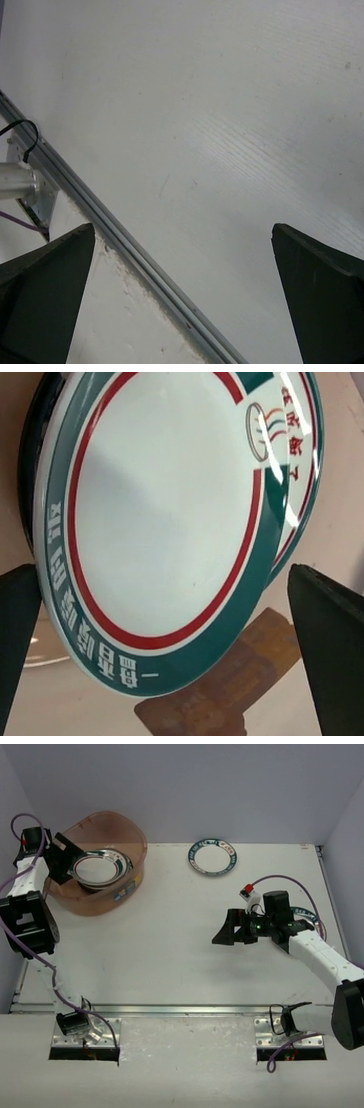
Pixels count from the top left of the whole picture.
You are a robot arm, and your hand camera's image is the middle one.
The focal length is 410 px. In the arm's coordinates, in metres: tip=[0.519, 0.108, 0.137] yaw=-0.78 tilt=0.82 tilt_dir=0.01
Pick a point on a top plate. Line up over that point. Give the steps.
Top plate: at (167, 479)
Going straight down, the gripper lands at: (43, 499)
Error right in the picture ≈ 0.053 m
Error up in the picture ≈ 0.013 m
Picture right, in the arm's axes = (cos(yaw), sin(yaw)) = (cos(-0.78), sin(-0.78)) = (0.711, -0.703)
Picture up, in the arm's axes = (-sin(yaw), cos(yaw)) = (0.703, 0.711)
Move = error right × picture right + error up × picture up = 0.053 × (0.711, -0.703) + 0.013 × (0.703, 0.711) = (0.047, -0.028) m
New position = tip + move = (0.519, 0.108) + (0.047, -0.028) = (0.566, 0.080) m
Length of the move = √(0.047² + (-0.028)²) = 0.055 m
Lined up before moving (within 0.02 m)? 0.055 ≥ 0.02, so no
